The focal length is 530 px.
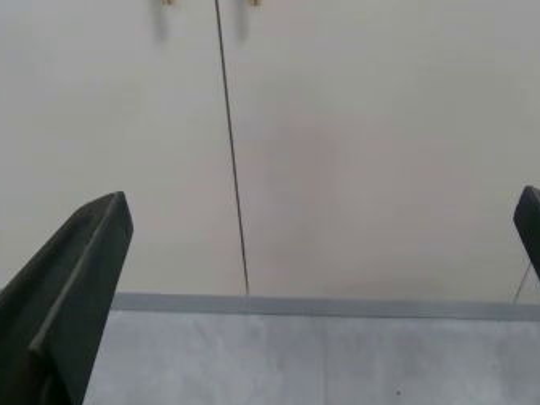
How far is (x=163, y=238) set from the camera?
741 millimetres

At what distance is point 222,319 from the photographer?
2.982 feet

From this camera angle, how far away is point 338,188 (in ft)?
2.174

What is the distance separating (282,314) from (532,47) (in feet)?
1.885

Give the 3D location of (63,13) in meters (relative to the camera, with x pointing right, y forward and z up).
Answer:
(-0.206, 0.533, 0.189)

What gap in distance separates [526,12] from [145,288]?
631 millimetres

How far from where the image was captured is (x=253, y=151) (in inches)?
24.92

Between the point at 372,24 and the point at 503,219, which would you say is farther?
the point at 503,219

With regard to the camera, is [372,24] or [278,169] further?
[278,169]

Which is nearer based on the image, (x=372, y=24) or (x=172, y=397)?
(x=372, y=24)

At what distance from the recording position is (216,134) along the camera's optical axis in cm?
62.0

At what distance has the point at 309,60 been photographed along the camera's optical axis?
1.811 feet

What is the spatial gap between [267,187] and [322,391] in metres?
0.353

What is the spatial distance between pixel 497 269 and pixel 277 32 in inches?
18.60

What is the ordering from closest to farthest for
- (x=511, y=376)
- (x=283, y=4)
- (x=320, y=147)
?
1. (x=283, y=4)
2. (x=320, y=147)
3. (x=511, y=376)

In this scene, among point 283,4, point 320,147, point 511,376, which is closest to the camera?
point 283,4

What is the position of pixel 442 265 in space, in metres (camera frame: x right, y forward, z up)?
(0.255, 0.748, -0.094)

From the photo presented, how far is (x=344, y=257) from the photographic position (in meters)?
0.747

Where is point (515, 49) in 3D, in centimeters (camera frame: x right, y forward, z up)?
(25.2, 52.8, 15.7)

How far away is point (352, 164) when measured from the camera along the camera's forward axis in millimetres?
637

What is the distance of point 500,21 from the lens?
51.1cm

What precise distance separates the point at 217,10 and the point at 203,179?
216mm
